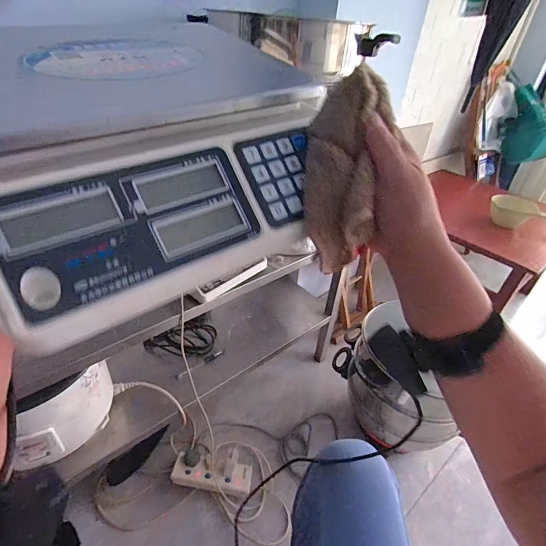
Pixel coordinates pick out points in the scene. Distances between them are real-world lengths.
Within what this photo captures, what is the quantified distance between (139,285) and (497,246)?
151.6cm

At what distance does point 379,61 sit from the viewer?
114.9 centimetres

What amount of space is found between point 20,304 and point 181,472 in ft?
2.772

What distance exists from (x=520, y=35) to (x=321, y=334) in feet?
5.932

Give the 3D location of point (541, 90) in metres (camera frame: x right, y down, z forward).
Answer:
(1.449, -0.987, 1.890)

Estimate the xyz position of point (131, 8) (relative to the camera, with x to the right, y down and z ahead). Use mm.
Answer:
(-284, -531, 702)

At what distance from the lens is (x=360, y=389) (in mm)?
942

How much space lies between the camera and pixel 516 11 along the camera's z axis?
976mm

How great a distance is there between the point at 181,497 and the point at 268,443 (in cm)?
26.0

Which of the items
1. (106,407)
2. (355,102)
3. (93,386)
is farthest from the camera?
(106,407)

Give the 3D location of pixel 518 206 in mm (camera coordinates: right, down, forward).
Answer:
(896, -244, 1275)

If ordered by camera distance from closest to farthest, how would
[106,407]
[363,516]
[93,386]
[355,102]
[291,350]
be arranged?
[355,102], [363,516], [93,386], [106,407], [291,350]

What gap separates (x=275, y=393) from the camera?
117.0cm

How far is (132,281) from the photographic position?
0.230m

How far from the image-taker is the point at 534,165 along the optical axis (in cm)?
194.2

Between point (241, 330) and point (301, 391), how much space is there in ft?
1.101

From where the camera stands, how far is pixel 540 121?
175.3 cm

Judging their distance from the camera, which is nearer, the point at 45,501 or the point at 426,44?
the point at 45,501

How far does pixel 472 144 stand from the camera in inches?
71.07

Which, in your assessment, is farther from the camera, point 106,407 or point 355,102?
point 106,407

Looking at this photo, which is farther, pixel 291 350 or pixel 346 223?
pixel 291 350

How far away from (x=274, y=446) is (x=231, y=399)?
0.185 metres

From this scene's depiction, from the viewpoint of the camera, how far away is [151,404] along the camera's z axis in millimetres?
937
